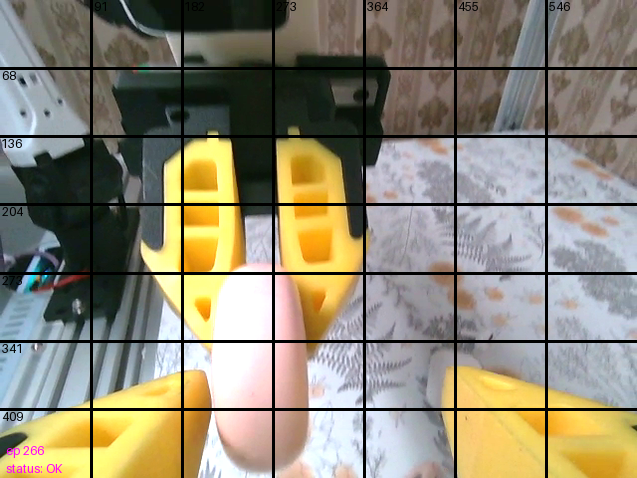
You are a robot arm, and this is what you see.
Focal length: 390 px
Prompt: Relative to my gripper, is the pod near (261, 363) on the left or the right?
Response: Left

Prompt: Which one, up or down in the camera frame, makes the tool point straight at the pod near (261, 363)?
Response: Up

